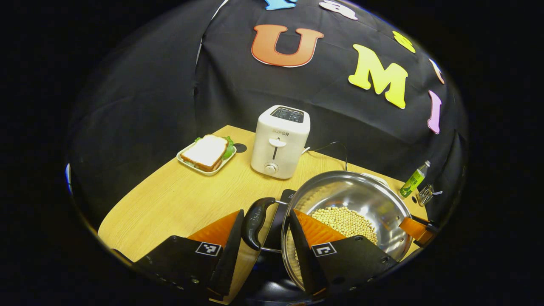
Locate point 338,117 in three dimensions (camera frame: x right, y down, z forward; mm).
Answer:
(296, -193, 520)

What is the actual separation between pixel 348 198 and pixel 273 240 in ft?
0.55

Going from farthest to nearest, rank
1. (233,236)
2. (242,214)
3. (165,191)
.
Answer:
(165,191)
(242,214)
(233,236)

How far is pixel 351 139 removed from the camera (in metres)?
0.55

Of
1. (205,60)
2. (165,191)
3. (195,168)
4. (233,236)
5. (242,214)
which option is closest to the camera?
(233,236)

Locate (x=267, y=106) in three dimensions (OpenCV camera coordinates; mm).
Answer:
(-17, -246, 559)

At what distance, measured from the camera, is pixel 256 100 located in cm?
55.0

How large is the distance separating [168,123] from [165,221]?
51.5 centimetres

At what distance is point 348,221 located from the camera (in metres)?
0.20

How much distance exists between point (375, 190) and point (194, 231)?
0.36m

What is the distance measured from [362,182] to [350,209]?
6.5 centimetres

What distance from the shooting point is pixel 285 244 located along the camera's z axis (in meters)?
0.10

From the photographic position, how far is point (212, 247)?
64 millimetres

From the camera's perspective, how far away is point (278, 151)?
306 mm

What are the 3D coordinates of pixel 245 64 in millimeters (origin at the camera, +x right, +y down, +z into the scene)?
(-109, -450, 458)

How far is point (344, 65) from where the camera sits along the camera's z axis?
1.293 ft

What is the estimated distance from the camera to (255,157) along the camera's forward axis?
13.35 inches

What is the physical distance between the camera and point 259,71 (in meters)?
0.47

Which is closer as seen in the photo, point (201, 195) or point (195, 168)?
point (201, 195)

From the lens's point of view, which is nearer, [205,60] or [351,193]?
[351,193]

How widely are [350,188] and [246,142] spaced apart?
382 millimetres

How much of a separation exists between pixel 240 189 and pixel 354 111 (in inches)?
22.46

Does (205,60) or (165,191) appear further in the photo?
(205,60)
